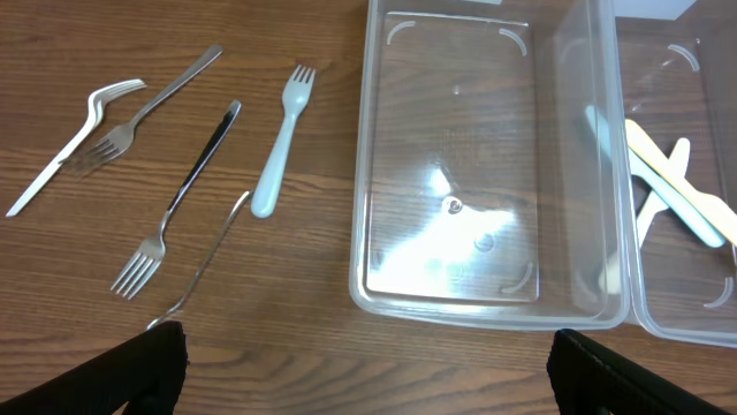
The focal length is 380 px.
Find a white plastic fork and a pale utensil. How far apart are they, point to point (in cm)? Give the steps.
White plastic fork: at (295, 97), depth ≈ 36.6 cm
Pale utensil: at (113, 91), depth ≈ 36.1 cm
Difference in the image plane ≈ 17.7 cm
Depth difference = 36.6 − 36.1 = 0.5 cm
Distance = √(difference in the image plane² + depth difference²) = √(17.7² + 0.5²) = 17.7 cm
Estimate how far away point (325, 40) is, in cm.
38.8
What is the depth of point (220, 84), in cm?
37.3
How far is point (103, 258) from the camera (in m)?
0.331
